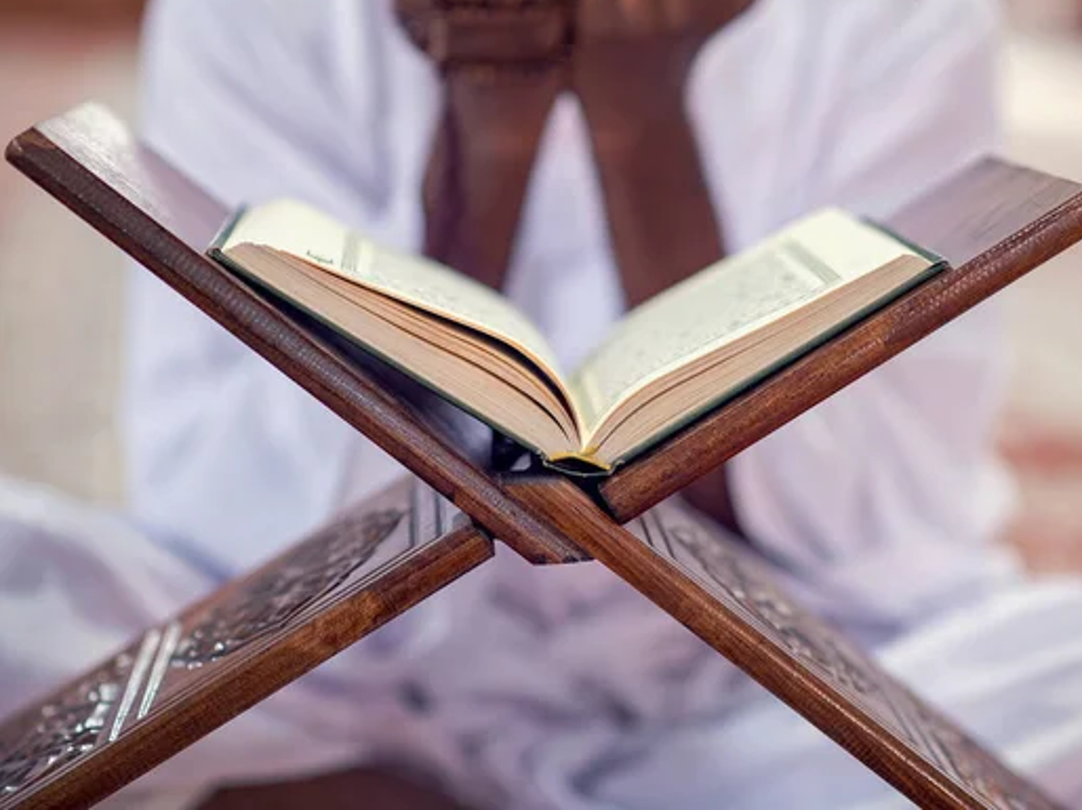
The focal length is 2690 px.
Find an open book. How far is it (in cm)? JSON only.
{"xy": [630, 358], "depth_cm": 101.1}
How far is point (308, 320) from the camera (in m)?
0.947
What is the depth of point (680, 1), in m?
1.210
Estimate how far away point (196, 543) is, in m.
1.366
